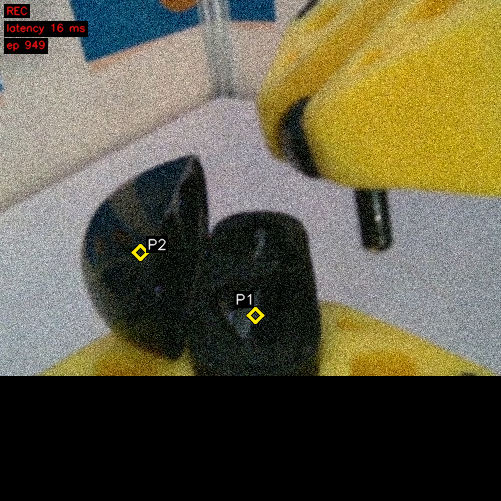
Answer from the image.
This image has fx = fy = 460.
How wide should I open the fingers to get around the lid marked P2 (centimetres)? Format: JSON {"answer_cm": 2.2}
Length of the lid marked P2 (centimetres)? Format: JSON {"answer_cm": 3.3}
